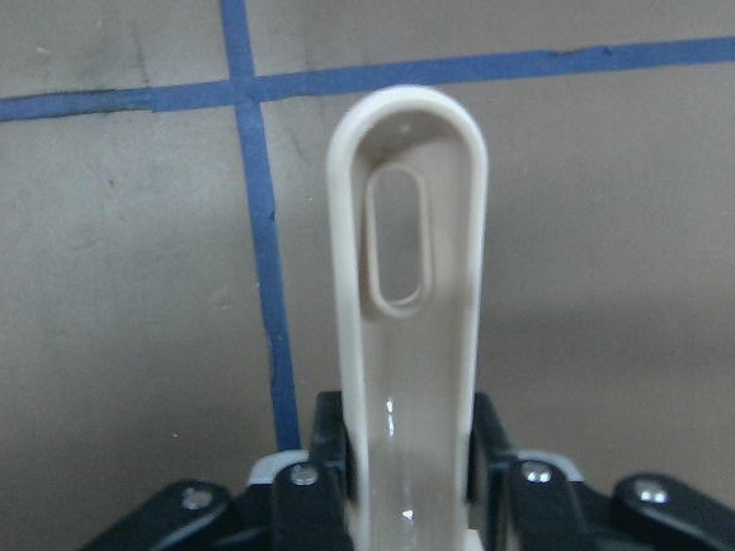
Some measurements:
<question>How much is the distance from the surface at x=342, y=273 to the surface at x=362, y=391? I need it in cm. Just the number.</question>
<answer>3.0</answer>
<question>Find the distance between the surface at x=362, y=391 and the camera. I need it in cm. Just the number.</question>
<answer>13.8</answer>
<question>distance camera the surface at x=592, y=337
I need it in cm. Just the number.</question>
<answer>24.5</answer>
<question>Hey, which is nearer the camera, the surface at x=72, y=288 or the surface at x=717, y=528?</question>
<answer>surface at x=717, y=528</answer>
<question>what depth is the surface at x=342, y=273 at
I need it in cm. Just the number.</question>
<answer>12.7</answer>
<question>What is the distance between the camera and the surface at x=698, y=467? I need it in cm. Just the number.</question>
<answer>25.0</answer>
